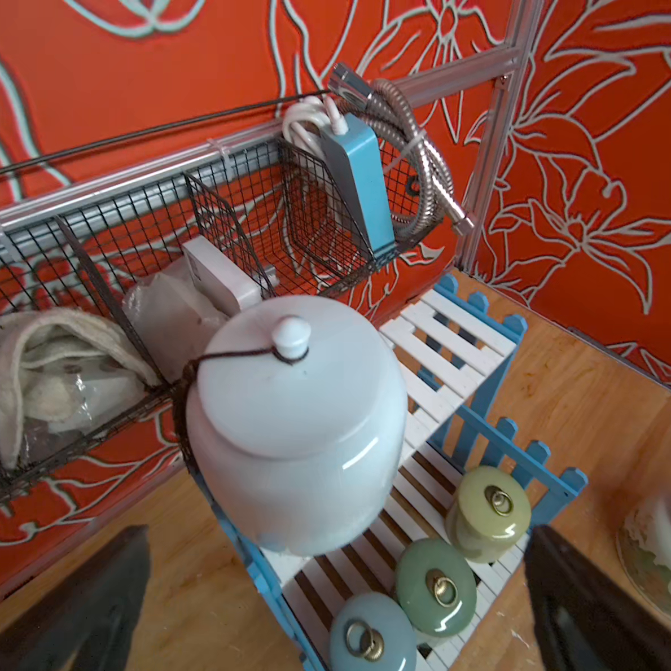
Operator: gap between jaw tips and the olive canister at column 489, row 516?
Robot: 38.5 centimetres
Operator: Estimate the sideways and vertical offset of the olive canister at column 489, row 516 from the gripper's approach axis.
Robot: right by 17.1 centimetres; down by 26.8 centimetres
